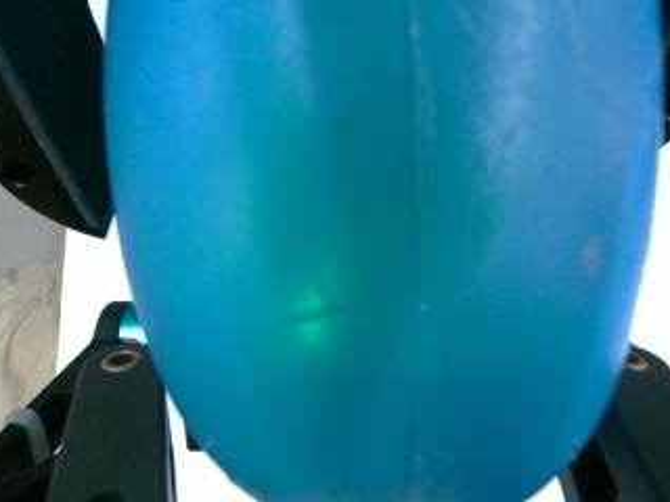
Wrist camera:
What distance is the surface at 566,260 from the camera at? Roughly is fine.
Around 2 inches.
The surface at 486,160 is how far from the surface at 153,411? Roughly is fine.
Around 2 inches.
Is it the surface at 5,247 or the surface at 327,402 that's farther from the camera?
The surface at 5,247.
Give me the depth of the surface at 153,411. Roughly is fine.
Around 2 inches.
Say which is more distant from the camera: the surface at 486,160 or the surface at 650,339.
The surface at 650,339.
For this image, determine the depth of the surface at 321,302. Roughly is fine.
Around 2 inches.
